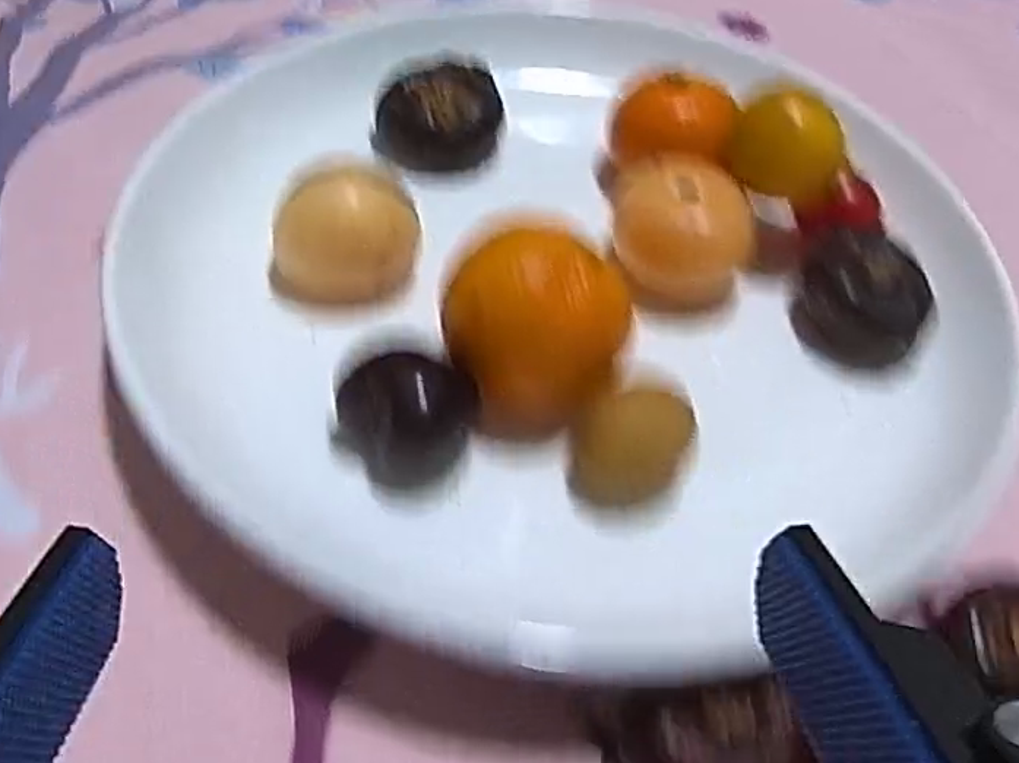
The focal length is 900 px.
### On a mirror-reversed display of this view, which side of the small tan round fruit at (632, 437) would the dark wrinkled purple fruit at (404, 411) show up on, right or left?
right

### Two claims: the dark wrinkled purple fruit at (404, 411) is to the left of the small tan round fruit at (632, 437), or the dark wrinkled purple fruit at (404, 411) is to the right of the small tan round fruit at (632, 437), from the camera's view. Which direction appears in the true claim: right or left?
left

